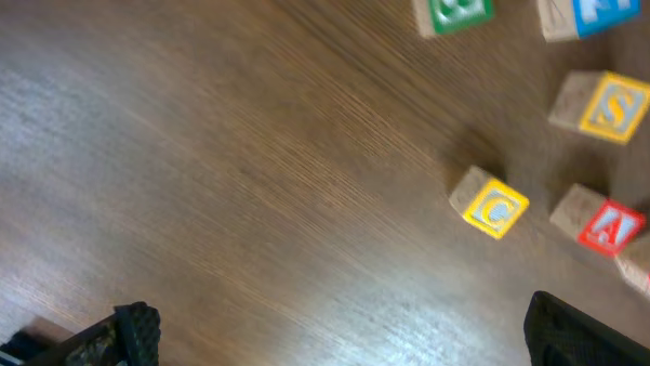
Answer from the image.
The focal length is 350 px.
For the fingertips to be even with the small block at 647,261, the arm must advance 0.12m.
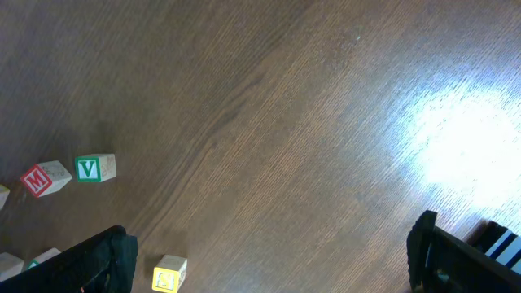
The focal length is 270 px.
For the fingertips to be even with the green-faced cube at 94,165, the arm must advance 0.19m.
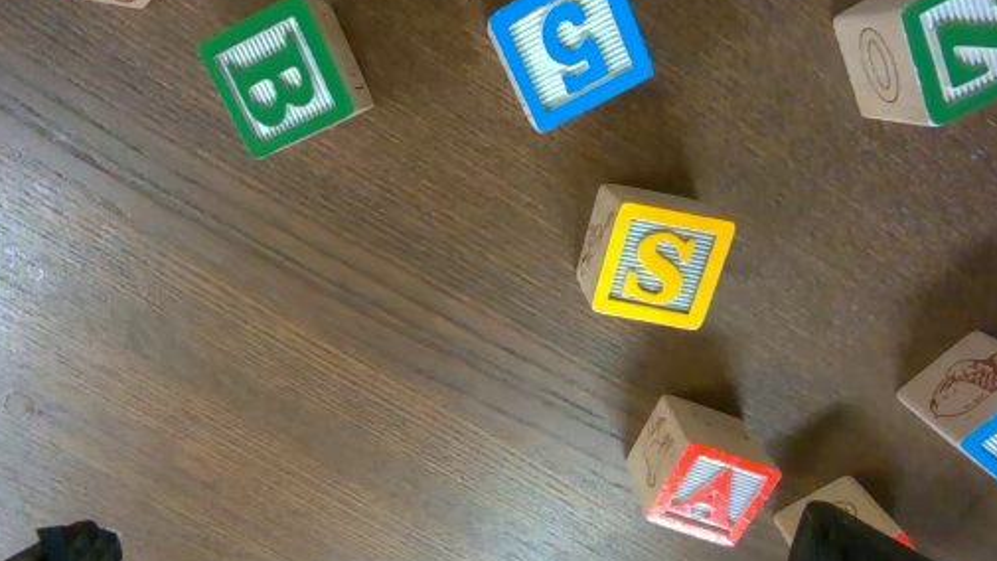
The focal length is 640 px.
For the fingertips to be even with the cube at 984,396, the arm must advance 0.08m.
